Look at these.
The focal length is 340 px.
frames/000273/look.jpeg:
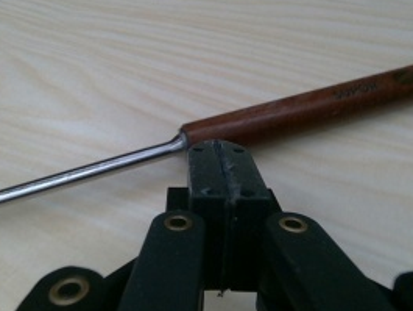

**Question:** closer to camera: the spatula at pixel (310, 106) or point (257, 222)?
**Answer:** Point (257, 222)

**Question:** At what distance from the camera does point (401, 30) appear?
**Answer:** About 19.8 centimeters

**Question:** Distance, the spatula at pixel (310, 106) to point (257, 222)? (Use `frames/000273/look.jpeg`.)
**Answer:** About 8.7 centimeters

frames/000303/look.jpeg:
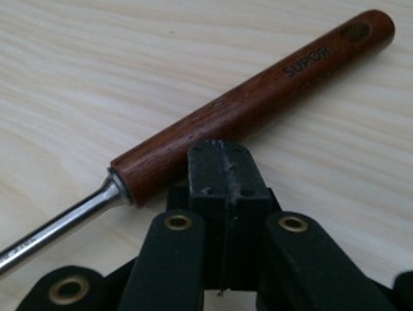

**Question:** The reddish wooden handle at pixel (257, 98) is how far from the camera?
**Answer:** About 10.3 centimeters

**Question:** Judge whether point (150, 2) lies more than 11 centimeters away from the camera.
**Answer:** Yep

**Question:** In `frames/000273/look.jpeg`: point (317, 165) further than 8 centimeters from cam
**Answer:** Yep

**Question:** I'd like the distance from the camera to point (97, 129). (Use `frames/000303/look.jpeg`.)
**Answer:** About 13.0 centimeters

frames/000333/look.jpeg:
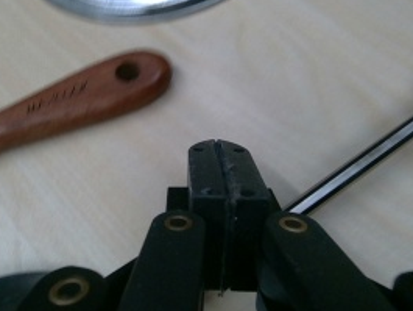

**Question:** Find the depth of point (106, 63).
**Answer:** About 13.2 centimeters

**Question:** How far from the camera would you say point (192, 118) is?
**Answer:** About 13.8 centimeters

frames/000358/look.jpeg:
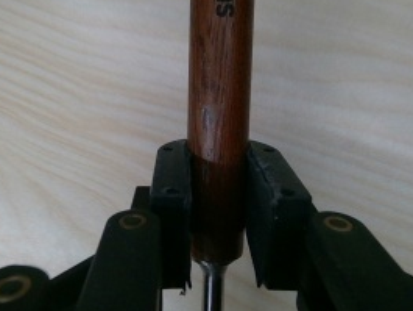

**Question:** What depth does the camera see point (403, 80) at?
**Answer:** About 14.8 centimeters

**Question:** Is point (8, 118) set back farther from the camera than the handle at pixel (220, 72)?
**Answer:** Yep

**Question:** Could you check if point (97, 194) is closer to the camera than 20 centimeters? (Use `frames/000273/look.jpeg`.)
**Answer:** Yep

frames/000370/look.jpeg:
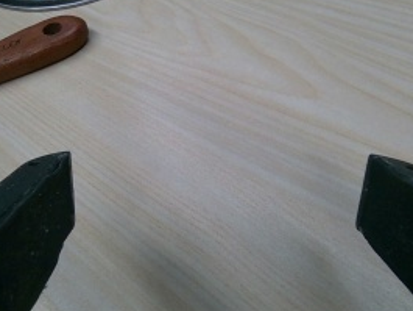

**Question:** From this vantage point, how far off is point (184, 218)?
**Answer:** About 13.0 centimeters

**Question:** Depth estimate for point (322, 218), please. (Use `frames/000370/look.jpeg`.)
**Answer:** About 12.8 centimeters

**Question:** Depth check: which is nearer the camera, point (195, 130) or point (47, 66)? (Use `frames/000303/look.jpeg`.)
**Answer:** Point (195, 130)

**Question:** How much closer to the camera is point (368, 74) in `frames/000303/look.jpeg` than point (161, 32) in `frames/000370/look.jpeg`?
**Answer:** 4.0 centimeters

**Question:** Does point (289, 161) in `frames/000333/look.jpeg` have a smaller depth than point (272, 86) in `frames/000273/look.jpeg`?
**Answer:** Yep

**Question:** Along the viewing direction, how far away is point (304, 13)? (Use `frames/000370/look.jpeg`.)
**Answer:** About 18.7 centimeters

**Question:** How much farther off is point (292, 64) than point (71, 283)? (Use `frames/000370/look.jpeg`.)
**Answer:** About 5.0 centimeters

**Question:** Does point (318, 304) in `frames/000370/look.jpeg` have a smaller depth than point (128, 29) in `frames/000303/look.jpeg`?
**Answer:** Yep

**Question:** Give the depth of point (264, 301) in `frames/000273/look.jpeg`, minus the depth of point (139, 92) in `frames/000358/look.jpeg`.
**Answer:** -8.3 centimeters

